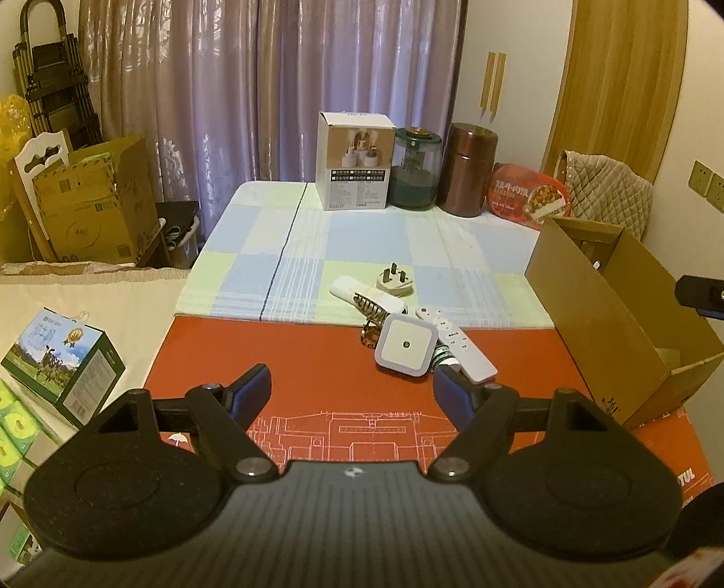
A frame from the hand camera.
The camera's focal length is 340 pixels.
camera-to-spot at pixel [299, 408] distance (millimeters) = 352
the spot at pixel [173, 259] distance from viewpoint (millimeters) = 1387
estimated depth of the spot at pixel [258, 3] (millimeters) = 1029
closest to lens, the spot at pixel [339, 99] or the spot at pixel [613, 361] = spot at pixel [613, 361]
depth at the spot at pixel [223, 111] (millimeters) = 1369
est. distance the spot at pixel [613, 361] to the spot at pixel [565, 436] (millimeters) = 396
